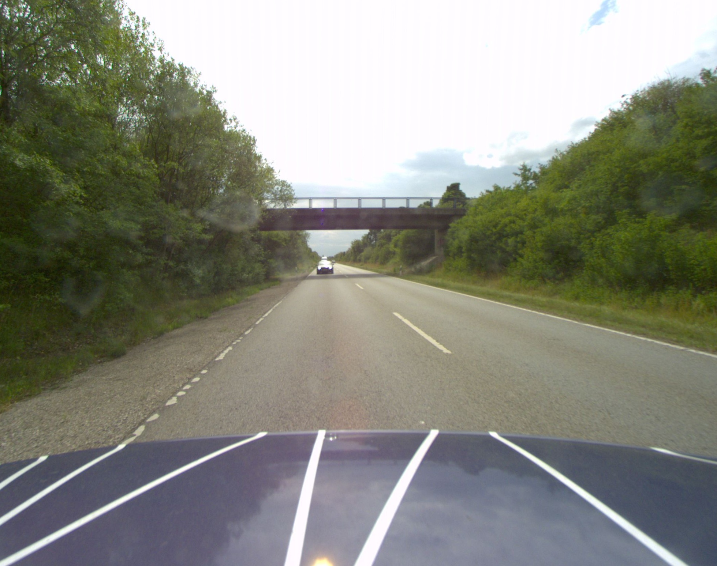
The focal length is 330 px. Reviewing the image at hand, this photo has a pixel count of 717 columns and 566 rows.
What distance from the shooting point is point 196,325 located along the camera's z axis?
1032 centimetres

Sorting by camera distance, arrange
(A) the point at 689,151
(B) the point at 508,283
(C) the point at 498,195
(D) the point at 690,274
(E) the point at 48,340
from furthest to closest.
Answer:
(C) the point at 498,195
(B) the point at 508,283
(A) the point at 689,151
(D) the point at 690,274
(E) the point at 48,340

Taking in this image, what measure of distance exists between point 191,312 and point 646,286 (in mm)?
14844

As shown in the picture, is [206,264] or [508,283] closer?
[206,264]

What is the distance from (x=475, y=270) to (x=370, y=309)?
13.8m

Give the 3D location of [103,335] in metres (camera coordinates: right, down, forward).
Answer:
(-6.21, 1.28, 7.48)

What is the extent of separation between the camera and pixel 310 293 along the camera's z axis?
16.5 metres

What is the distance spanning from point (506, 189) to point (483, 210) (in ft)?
7.74

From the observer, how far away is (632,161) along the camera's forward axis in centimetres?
1509

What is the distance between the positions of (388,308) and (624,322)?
591cm

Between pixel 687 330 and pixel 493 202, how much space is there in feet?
57.9

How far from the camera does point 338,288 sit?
62.5 feet

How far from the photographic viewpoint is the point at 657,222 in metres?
11.4

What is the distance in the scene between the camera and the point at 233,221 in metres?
18.0

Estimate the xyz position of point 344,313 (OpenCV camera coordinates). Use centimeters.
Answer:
(-50, 93, 1024)

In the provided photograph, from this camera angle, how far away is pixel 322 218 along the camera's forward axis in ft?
103

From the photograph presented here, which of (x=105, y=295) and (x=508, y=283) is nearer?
(x=105, y=295)

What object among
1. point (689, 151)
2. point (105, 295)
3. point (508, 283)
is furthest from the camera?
point (508, 283)

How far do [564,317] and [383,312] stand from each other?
485cm

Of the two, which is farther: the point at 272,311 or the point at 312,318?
the point at 272,311

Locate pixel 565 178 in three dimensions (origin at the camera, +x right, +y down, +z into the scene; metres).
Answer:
(12.94, -6.71, 22.44)

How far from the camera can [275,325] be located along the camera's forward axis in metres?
8.48

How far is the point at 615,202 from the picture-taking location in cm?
1528
